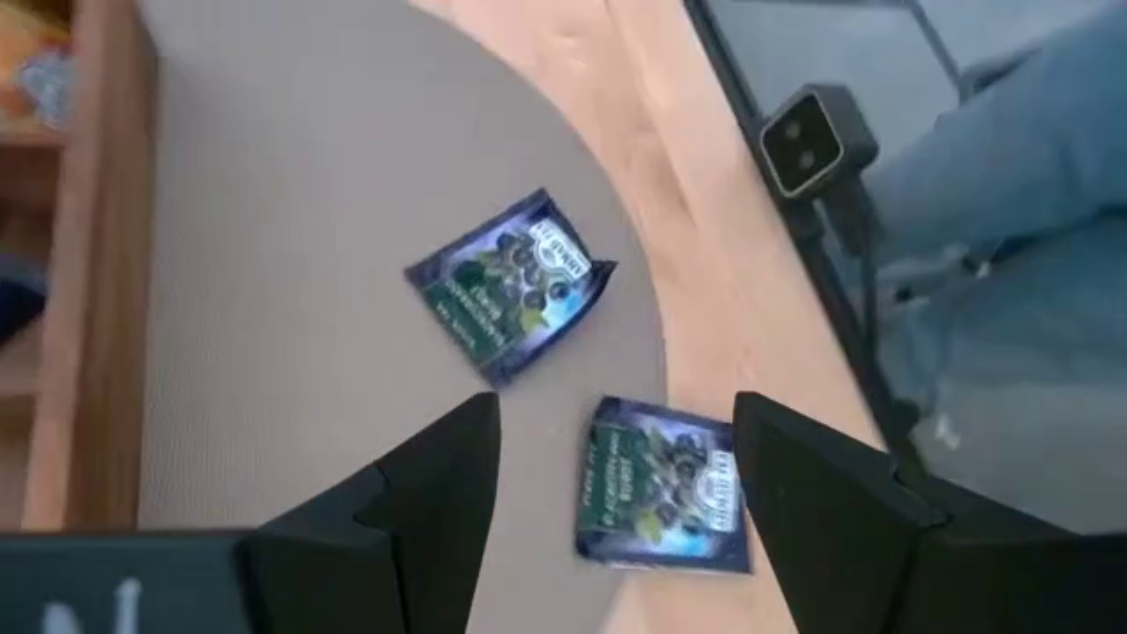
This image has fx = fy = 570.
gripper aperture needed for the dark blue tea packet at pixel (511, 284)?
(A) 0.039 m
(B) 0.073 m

(B)

